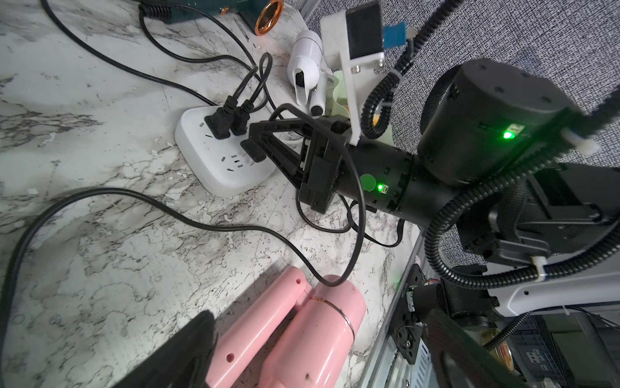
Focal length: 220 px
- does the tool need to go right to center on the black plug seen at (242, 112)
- no
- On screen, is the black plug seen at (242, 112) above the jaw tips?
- Yes.
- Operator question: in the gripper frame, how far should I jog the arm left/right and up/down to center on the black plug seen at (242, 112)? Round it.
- It's 8 centimetres left and 6 centimetres up.
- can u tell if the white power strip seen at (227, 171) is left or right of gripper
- I'm going with left.
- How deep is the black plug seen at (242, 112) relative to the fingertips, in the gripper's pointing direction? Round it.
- About 20 centimetres along the axis.
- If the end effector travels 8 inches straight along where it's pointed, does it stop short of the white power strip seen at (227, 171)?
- no
